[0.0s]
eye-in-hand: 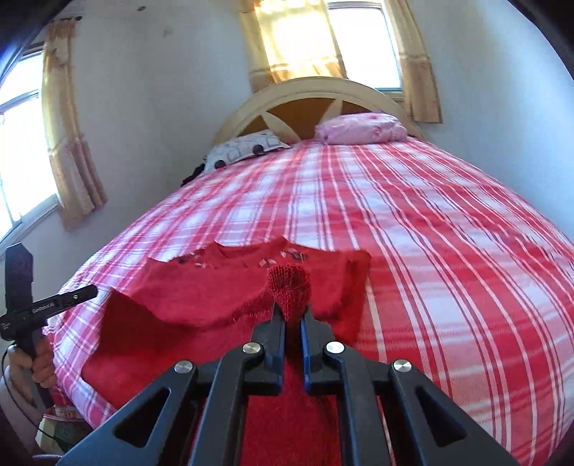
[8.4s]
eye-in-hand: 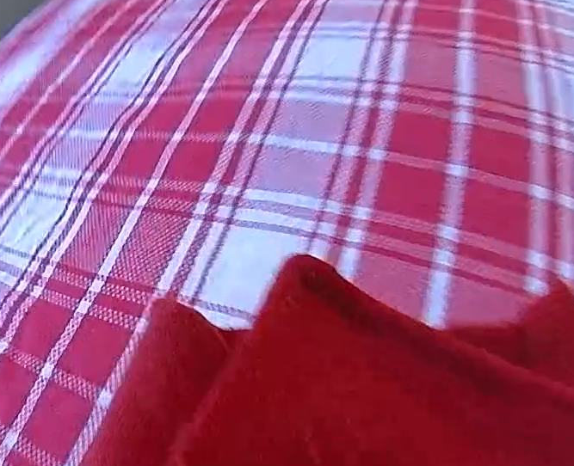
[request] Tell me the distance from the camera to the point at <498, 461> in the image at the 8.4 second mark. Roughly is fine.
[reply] 16 centimeters, roughly.
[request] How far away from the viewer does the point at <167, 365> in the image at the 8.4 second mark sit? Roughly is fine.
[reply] Roughly 20 centimeters.
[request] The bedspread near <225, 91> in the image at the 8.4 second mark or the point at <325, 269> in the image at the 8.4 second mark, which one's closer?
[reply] Closer: the point at <325, 269> in the image at the 8.4 second mark
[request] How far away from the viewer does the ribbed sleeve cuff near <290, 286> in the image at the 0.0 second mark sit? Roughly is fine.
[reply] 11 centimeters, roughly.
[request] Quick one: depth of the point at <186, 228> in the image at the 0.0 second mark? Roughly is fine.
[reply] 57 centimeters, roughly.
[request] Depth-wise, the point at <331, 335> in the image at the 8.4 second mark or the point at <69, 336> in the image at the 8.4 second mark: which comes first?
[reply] It's the point at <331, 335> in the image at the 8.4 second mark.
